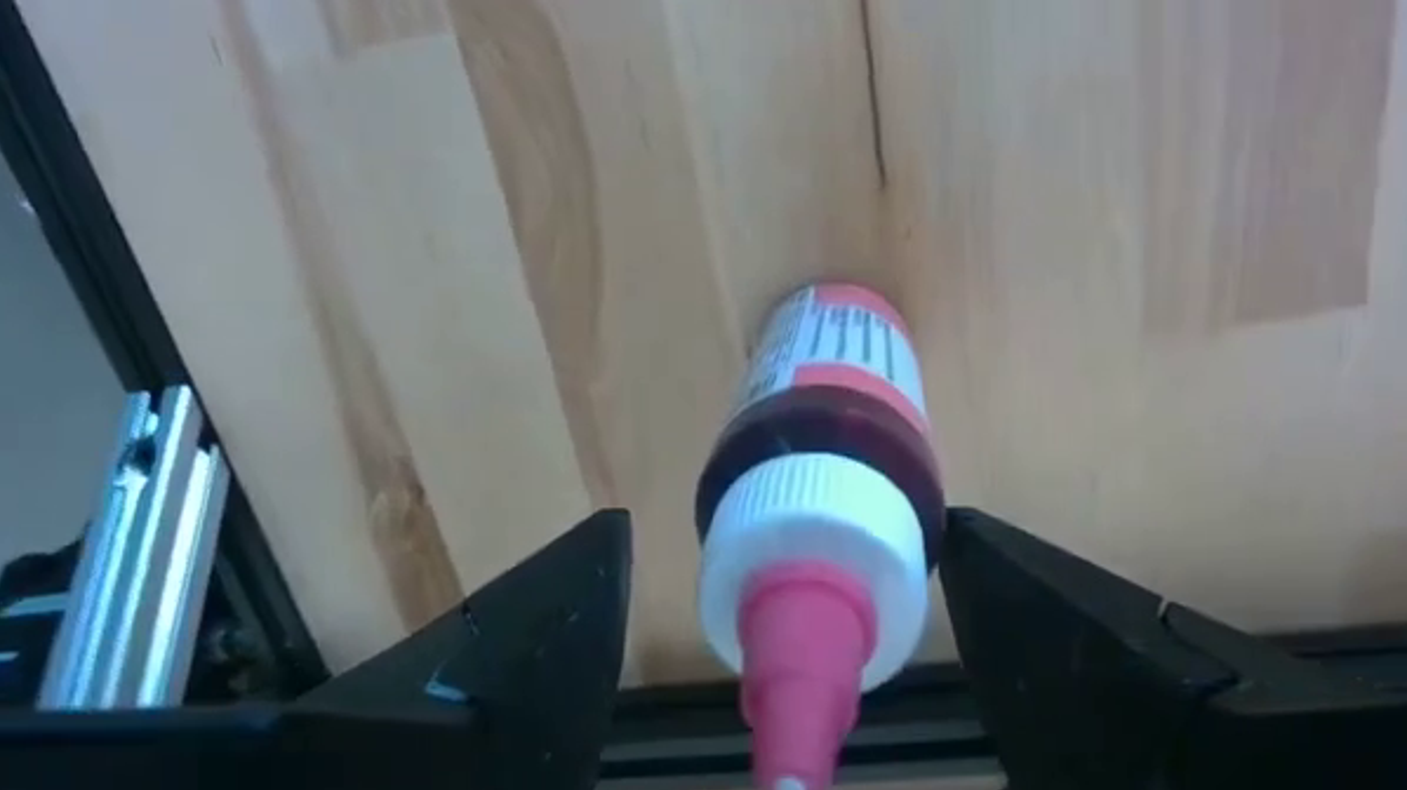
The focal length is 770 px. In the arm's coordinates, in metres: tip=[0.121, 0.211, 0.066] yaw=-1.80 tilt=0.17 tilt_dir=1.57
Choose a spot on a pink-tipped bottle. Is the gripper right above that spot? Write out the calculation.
Pink-tipped bottle: pixel (810, 504)
Spot straight below the gripper: (805, 551)
Gap right in the image ≈ 0.002 m
Gap up in the image ≈ 0.018 m
Image right, in the arm's axes = (cos(yaw), sin(yaw)) = (cos(-1.80), sin(-1.80)) = (-0.227, -0.974)
Image up, in the arm's axes = (-sin(yaw), cos(yaw)) = (0.974, -0.227)
Move = gap right * image right + gap up * image up = 0.002 * (-0.227, -0.974) + 0.018 * (0.974, -0.227) = (0.017, -0.006) m
Target = tip + move = (0.121, 0.211) + (0.017, -0.006) = (0.138, 0.205) m
Distance to move = sqrt(0.017^2 + (-0.006)^2) = 0.018 m
Lined up (within 0.02 m)? 0.018 < 0.02, so yes
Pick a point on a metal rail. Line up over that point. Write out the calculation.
Metal rail: pixel (123, 565)
Spot straight below the gripper: (805, 551)
Gap right in the image ≈ -0.161 m
Gap up in the image ≈ -0.042 m
Image right, in the arm's axes = (cos(yaw), sin(yaw)) = (cos(-1.80), sin(-1.80)) = (-0.227, -0.974)
Image up, in the arm's axes = (-sin(yaw), cos(yaw)) = (0.974, -0.227)
Move = gap right * image right + gap up * image up = -0.161 * (-0.227, -0.974) + (-0.042) * (0.974, -0.227) = (-0.004, 0.166) m
Target = tip + move = (0.121, 0.211) + (-0.004, 0.166) = (0.117, 0.377) m
Distance to move = sqrt((-0.004)^2 + 0.166^2) = 0.166 m
Lined up to begin with (within 0.02 m)? 0.166 >= 0.02, so no
